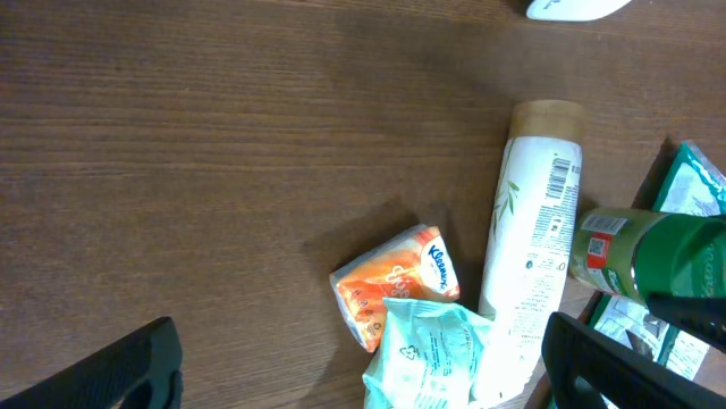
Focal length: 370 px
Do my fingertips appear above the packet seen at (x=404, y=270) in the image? No.
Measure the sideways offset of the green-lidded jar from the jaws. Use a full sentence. Seen from the wrist camera, the green-lidded jar is offset from the fingertips by 18.1 centimeters right.
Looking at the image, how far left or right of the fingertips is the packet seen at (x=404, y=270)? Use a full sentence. Measured left/right from the fingertips, the packet seen at (x=404, y=270) sits 2.5 centimeters right.
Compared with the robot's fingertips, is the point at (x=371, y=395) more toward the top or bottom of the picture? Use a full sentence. The point at (x=371, y=395) is closer to the bottom edge than the robot's fingertips.
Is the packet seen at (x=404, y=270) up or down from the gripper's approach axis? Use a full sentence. In the tool frame, the vertical direction toward the packet seen at (x=404, y=270) is down.
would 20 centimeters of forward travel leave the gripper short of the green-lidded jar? No.
